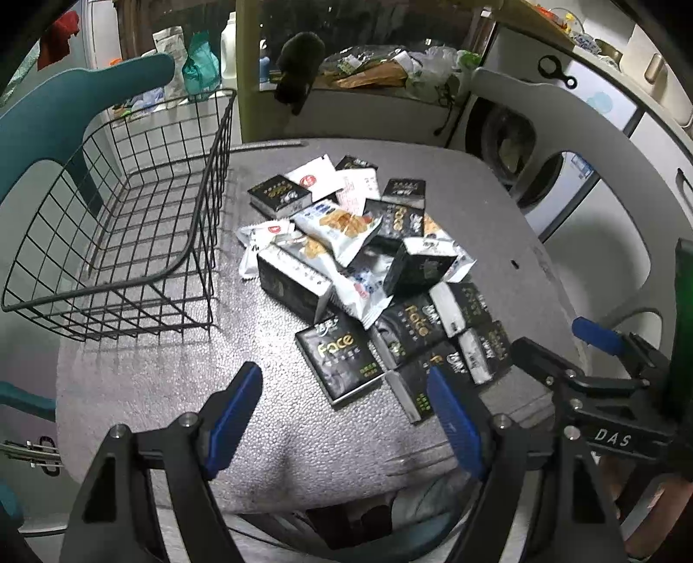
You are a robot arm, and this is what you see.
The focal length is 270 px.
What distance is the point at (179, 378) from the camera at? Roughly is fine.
19 cm.
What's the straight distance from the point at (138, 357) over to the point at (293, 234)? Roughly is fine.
19 cm.
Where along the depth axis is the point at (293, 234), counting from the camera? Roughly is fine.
25 cm.
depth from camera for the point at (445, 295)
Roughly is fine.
22 cm.
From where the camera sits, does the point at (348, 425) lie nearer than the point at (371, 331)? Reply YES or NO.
YES.
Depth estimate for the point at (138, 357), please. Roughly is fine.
19 cm.
